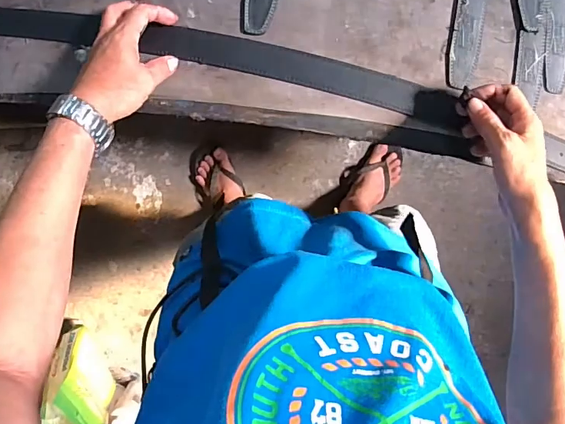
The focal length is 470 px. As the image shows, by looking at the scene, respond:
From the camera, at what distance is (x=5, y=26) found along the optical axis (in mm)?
457

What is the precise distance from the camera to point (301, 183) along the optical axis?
4.237 ft

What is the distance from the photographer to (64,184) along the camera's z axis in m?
0.344

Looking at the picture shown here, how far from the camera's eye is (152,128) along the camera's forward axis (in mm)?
1234

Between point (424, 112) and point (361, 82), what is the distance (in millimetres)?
71

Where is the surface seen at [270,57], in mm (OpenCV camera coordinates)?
(-9, -156, 463)

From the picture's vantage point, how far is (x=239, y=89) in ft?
1.539

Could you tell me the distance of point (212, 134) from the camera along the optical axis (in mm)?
1252

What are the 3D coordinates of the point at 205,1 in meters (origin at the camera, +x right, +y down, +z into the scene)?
(-0.073, -0.219, 0.450)

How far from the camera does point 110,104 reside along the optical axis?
38.3 cm

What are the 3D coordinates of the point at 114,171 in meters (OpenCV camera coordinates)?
(-0.477, -0.119, 1.288)

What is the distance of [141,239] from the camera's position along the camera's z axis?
1.389 m

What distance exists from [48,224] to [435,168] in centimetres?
114.1

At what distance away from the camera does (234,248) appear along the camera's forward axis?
1.705 ft
